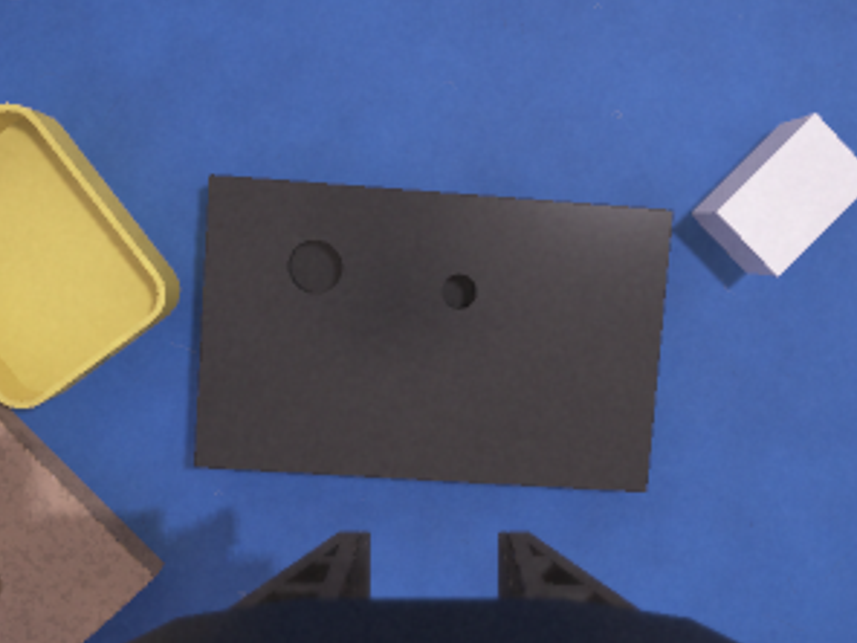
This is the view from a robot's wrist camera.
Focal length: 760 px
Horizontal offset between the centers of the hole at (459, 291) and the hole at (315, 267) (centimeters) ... 5
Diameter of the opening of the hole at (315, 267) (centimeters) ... 2
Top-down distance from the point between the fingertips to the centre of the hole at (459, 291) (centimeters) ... 3
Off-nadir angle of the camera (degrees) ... 7
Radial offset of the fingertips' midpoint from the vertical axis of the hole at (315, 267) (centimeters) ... 5
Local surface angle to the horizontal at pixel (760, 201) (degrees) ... 0
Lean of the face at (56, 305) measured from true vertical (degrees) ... 90
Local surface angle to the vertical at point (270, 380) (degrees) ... 90
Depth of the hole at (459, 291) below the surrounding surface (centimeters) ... 1
